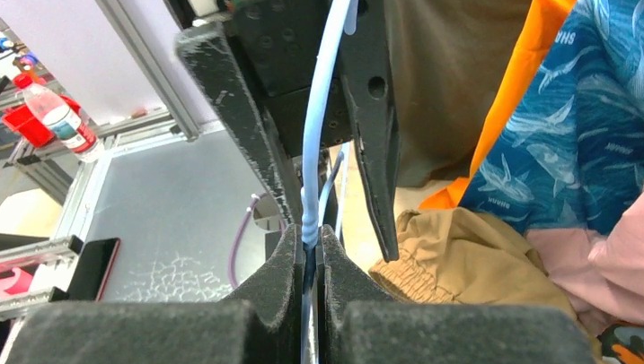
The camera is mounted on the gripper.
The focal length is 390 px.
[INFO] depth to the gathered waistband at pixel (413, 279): 439 millimeters
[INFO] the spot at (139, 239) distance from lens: 721 millimeters
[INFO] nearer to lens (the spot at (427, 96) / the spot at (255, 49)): The spot at (255, 49)
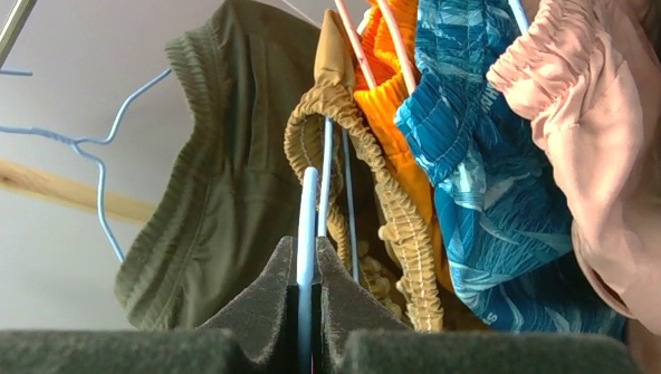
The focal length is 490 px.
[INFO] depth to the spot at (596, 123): 192 millimeters
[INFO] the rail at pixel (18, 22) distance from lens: 290 millimeters
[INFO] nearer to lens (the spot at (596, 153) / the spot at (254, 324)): The spot at (254, 324)
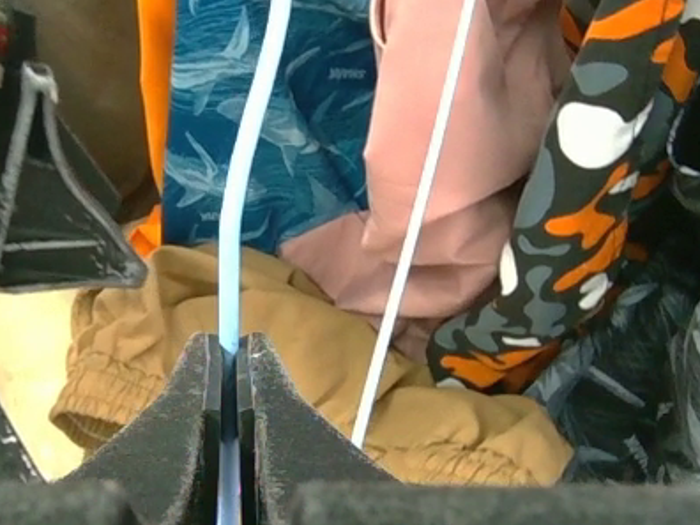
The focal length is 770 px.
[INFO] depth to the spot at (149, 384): 472 millimeters
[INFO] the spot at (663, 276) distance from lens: 533 millimeters
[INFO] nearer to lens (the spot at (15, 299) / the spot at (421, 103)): The spot at (421, 103)
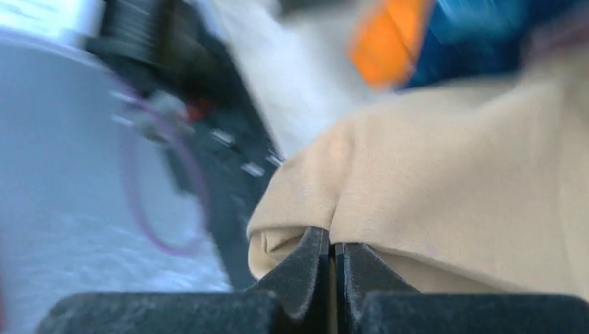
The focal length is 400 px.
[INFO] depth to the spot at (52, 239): 518 millimeters
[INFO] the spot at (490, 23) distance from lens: 239 millimeters
